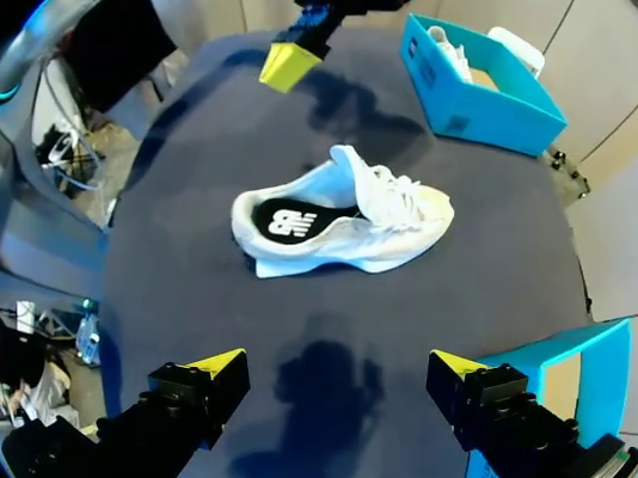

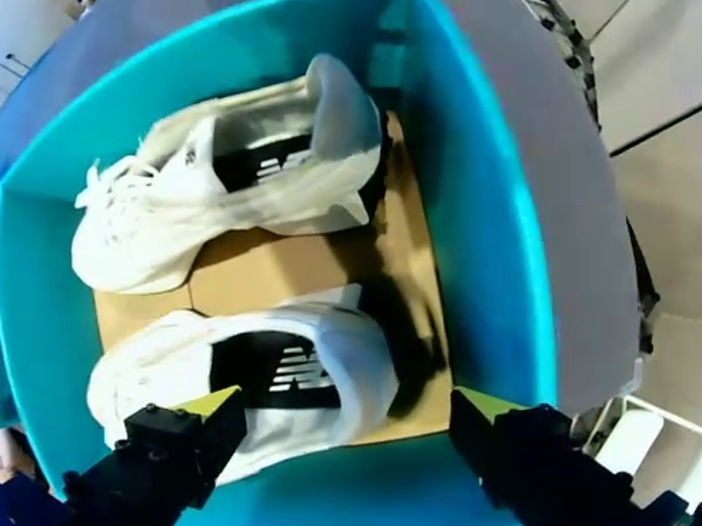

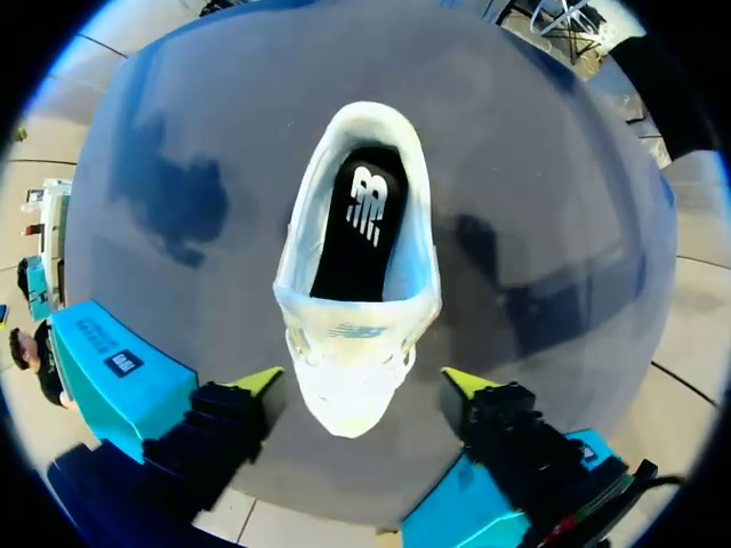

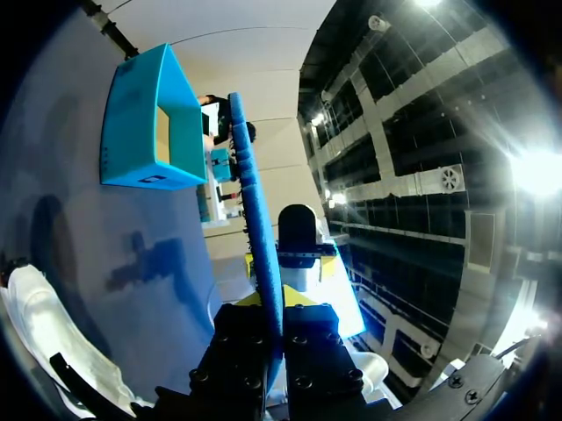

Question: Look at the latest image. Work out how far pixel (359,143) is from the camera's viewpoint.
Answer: Pixel (359,143) sits about 175.7 in away.

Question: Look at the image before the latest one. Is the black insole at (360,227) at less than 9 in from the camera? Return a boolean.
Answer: True

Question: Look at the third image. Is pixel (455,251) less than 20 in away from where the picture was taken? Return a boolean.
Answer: True

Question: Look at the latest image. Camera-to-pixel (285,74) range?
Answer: That's 75.4 in.

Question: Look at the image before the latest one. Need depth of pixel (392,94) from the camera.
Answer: Roughly 8.1 in.

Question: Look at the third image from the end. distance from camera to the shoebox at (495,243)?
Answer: The depth is 4.7 in.

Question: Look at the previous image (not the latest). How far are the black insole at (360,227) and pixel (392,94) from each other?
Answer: It's about 6.5 in.

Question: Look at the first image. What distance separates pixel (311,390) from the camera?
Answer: I'd say 11.2 in.

